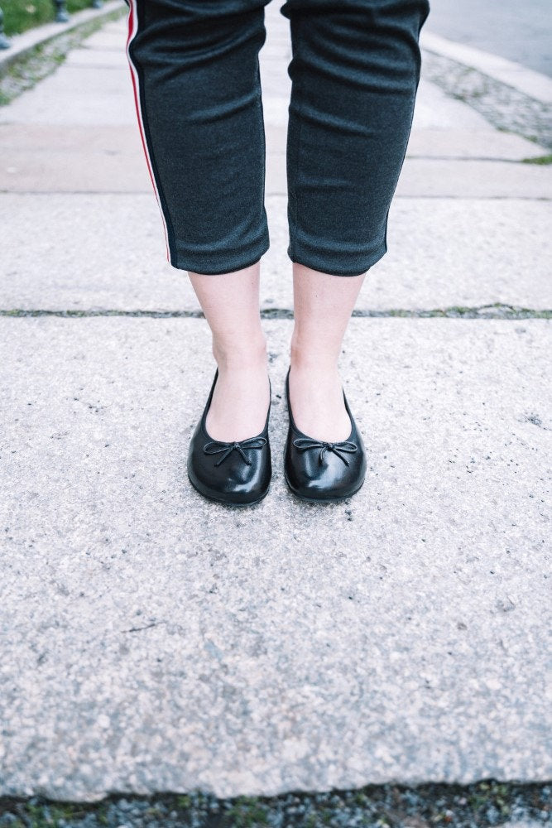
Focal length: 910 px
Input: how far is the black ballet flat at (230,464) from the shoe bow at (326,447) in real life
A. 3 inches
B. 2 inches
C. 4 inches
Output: C
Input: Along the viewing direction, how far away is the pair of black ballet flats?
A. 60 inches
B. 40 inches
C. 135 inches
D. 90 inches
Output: B
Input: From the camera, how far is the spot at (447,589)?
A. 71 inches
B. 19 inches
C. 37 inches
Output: C
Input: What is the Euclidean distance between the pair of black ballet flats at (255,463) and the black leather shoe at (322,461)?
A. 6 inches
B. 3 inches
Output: B
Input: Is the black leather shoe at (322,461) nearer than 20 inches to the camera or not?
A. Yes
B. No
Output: B
